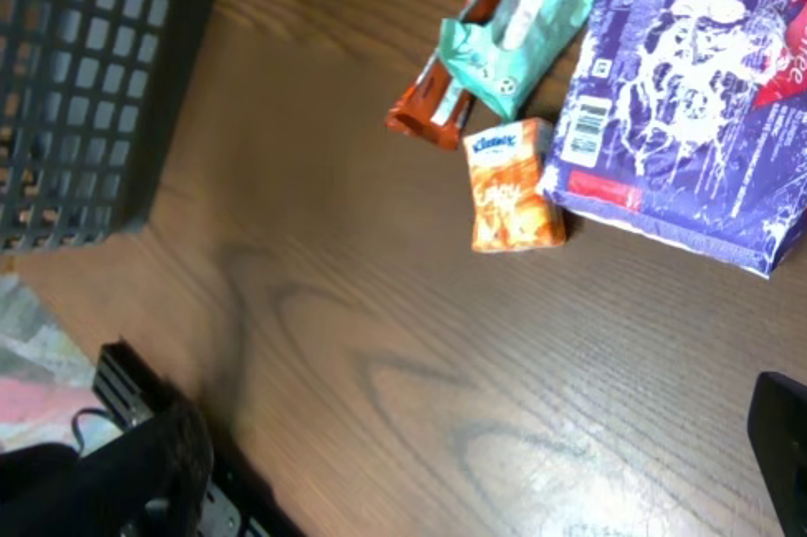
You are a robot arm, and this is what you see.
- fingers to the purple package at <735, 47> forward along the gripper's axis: 16.0 cm
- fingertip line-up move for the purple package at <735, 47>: right 11.0 cm and up 5.2 cm
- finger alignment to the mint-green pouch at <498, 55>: right 1.9 cm and up 3.9 cm
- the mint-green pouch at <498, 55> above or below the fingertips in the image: above
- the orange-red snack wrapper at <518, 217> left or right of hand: right
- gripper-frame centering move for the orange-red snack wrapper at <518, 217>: right 3.0 cm and down 4.5 cm
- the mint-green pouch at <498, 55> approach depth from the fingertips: 25.0 cm
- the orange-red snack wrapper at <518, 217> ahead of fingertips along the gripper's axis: 21.1 cm
